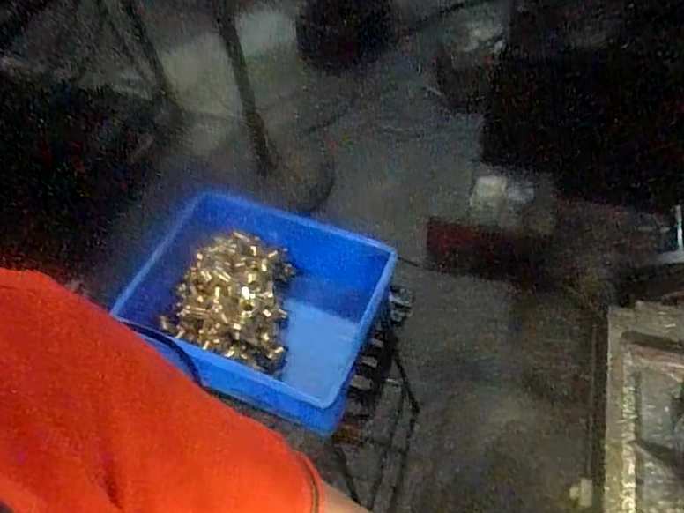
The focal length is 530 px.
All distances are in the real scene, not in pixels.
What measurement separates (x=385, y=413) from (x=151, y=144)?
2.810 feet

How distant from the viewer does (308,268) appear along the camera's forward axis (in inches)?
32.51

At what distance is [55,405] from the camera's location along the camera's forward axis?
18.8cm

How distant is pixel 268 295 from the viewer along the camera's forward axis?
2.599ft

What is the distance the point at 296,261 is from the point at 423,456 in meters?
0.766

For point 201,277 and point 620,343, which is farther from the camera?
point 201,277

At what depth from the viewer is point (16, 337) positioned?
185mm

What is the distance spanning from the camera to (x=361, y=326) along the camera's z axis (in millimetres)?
818

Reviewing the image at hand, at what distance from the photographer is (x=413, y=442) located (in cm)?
133.1

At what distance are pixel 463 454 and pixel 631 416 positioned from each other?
85.4 cm

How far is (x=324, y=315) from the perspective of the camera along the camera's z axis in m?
0.844

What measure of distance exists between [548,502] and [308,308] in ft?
2.877

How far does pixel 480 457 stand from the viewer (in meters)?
1.338

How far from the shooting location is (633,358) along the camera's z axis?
588 millimetres

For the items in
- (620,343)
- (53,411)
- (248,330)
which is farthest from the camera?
(248,330)

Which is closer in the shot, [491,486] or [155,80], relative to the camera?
[155,80]

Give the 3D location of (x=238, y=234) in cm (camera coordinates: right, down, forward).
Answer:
(-16.0, -3.3, 82.1)

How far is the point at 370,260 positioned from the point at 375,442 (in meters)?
0.731

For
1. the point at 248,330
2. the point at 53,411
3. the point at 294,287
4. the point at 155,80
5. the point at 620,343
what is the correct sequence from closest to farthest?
the point at 53,411, the point at 620,343, the point at 155,80, the point at 248,330, the point at 294,287

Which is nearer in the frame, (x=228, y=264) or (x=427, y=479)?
(x=228, y=264)

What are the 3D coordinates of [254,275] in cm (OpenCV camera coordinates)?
(-13.1, 2.8, 79.6)

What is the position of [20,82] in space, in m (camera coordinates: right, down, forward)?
(-0.431, -0.234, 0.713)

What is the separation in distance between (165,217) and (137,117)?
0.497 ft
